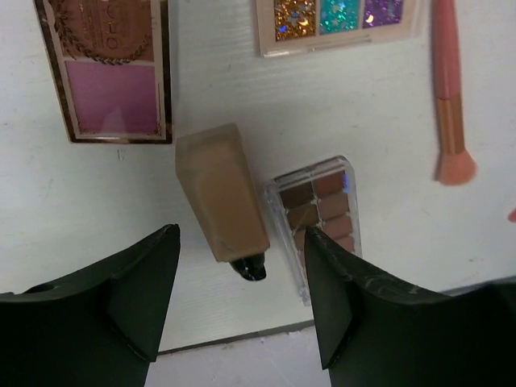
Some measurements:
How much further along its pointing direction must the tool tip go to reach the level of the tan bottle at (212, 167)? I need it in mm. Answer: 18 mm.
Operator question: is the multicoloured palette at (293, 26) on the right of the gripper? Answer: Yes.
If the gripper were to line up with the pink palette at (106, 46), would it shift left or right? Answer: Left.
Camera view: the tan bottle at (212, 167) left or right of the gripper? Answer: Left.
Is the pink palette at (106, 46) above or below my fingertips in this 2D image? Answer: Above.
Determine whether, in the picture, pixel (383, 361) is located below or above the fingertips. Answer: Below.
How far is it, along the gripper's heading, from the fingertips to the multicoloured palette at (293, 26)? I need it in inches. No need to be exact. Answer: 2 in.
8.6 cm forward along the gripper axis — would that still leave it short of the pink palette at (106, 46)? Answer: No.
